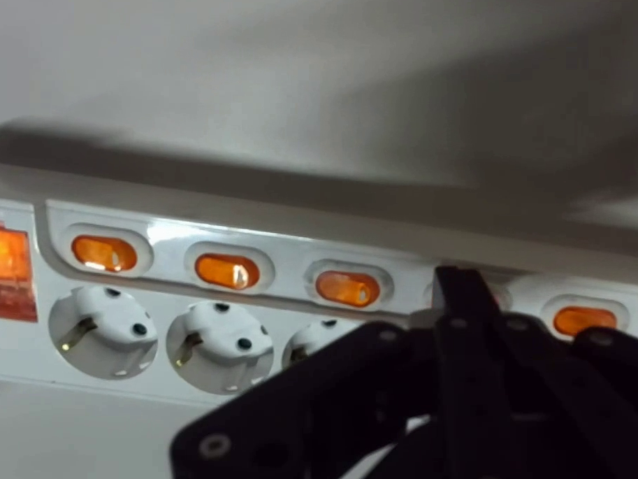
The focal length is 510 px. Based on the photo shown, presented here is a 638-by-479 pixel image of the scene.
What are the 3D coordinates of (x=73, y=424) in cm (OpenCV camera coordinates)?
(-11.9, 9.1, 26.3)

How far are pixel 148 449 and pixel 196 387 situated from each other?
0.093 m

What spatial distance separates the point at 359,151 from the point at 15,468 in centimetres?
24.3

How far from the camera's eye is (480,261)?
0.171m

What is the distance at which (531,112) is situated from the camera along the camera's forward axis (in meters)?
0.181

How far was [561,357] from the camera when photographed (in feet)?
0.334

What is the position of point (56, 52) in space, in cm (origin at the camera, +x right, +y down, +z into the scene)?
(-9.4, -6.7, 19.5)

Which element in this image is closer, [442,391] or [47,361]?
[442,391]

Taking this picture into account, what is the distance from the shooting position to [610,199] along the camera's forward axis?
0.619 ft

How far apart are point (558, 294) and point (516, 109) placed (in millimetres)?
68

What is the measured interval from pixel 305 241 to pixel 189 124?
0.220 ft

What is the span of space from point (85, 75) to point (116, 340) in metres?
0.101

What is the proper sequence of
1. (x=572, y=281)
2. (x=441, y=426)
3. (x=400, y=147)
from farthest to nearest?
(x=400, y=147) > (x=572, y=281) > (x=441, y=426)

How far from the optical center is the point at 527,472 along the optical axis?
7.0 cm

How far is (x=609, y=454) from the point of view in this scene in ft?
0.240

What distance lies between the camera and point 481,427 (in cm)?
8.1

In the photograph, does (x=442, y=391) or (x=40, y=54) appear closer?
(x=442, y=391)

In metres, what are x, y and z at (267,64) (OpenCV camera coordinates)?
(-0.018, -0.063, 0.187)

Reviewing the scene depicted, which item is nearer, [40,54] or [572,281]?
[572,281]

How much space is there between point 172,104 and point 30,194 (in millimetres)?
57

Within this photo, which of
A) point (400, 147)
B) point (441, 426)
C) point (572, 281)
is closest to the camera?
point (441, 426)

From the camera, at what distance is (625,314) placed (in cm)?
16.9

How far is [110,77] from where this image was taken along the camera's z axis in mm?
196
